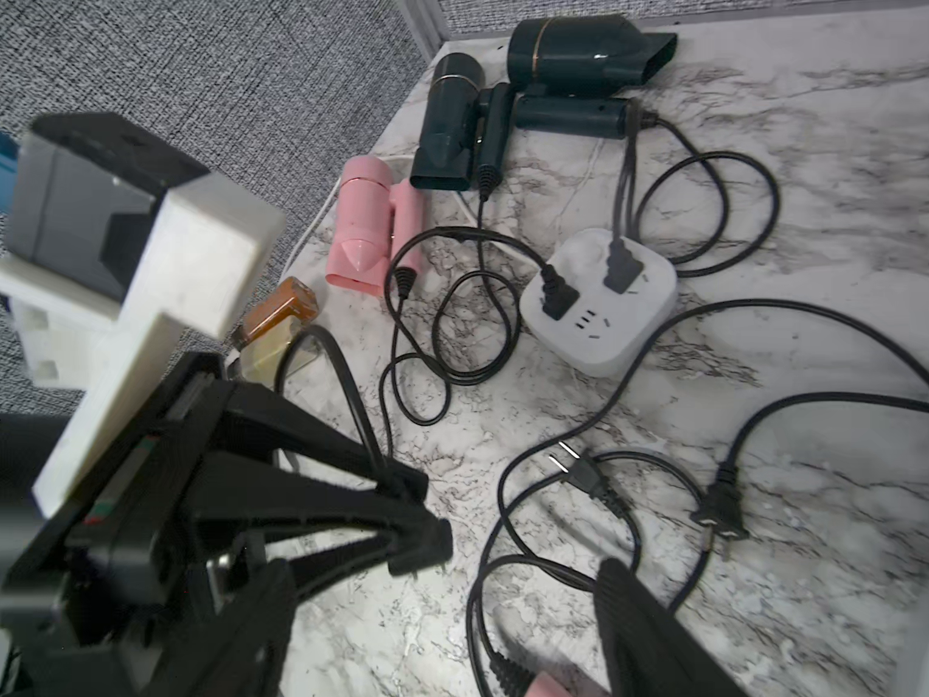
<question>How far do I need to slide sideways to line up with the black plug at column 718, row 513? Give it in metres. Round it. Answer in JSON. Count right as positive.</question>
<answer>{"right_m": 0.16}</answer>
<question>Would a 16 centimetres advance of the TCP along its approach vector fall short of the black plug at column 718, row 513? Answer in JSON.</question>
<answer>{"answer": false}</answer>
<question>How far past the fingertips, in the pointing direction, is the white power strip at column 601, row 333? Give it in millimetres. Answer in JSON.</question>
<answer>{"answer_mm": 222}</answer>
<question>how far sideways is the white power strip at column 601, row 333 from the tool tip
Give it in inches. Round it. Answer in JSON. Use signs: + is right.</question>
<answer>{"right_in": 5}</answer>
